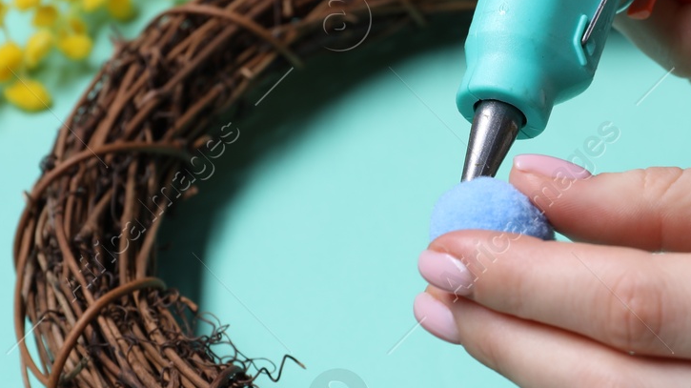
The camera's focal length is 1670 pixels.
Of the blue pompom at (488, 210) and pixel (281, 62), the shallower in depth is the blue pompom at (488, 210).
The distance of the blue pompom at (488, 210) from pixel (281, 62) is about 153 millimetres.
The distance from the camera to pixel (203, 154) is 455 millimetres.
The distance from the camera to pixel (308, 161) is 462 millimetres.
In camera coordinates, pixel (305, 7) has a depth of 462 millimetres.
